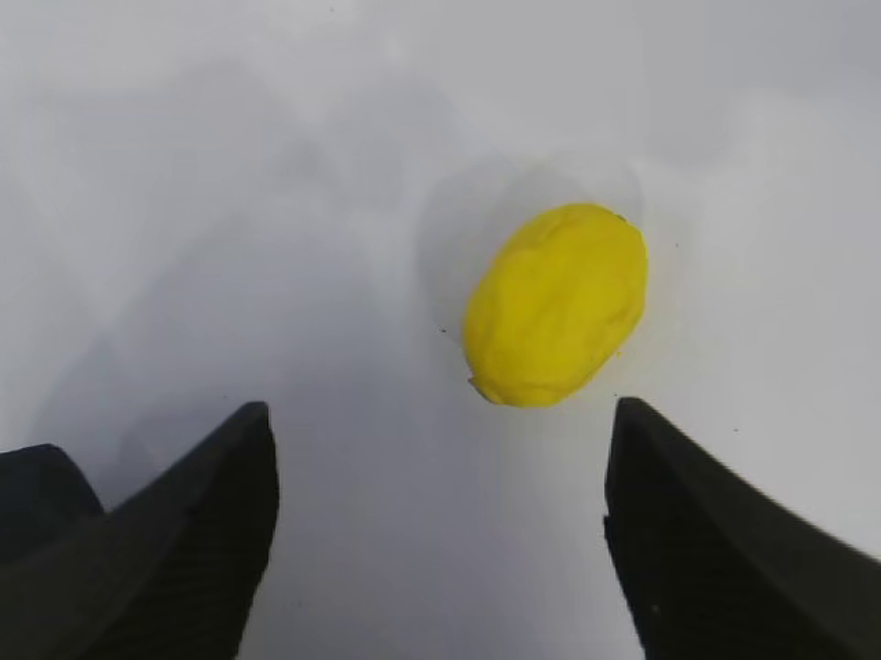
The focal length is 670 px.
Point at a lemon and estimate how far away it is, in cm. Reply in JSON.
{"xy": [558, 304], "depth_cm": 19.6}
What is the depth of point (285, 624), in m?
0.27
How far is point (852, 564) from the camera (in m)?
0.07
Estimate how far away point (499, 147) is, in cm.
25.7
